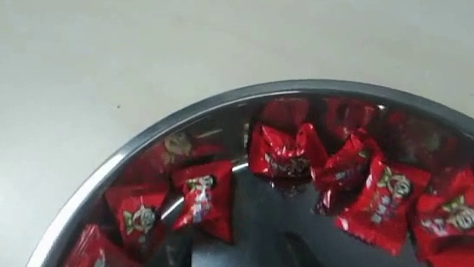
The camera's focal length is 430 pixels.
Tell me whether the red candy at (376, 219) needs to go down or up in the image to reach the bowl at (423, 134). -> Up
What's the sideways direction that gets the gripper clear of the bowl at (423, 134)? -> Left
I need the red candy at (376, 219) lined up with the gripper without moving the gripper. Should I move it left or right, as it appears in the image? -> Left
